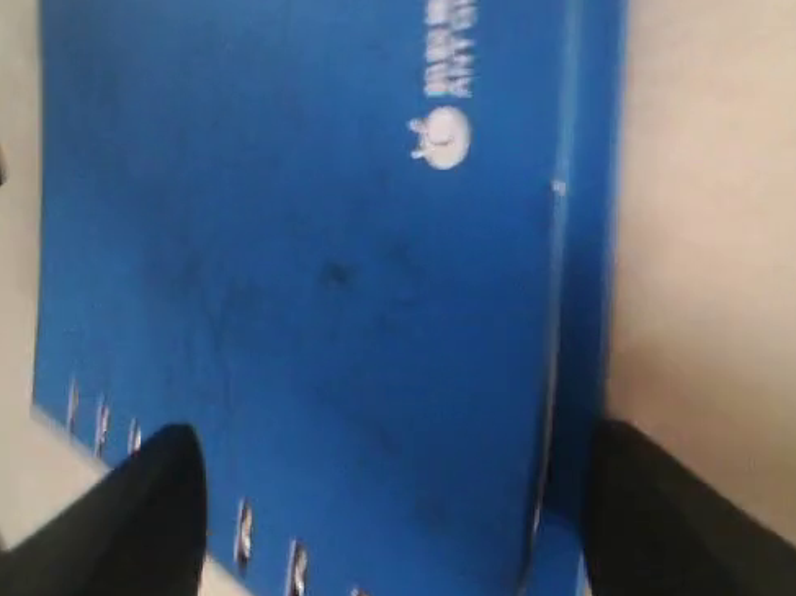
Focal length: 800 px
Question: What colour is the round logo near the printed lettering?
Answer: The round logo is white.

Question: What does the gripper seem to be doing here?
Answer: Handling or reaching for a flat, binder-like object.

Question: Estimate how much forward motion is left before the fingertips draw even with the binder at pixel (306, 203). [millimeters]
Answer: 42 millimeters

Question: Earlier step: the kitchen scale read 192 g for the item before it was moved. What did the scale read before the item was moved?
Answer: The scale read 192 g.

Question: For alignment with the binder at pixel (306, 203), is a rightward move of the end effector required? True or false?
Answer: False

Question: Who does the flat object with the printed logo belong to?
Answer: The photo doesn't show who owns it, so I can't tell.

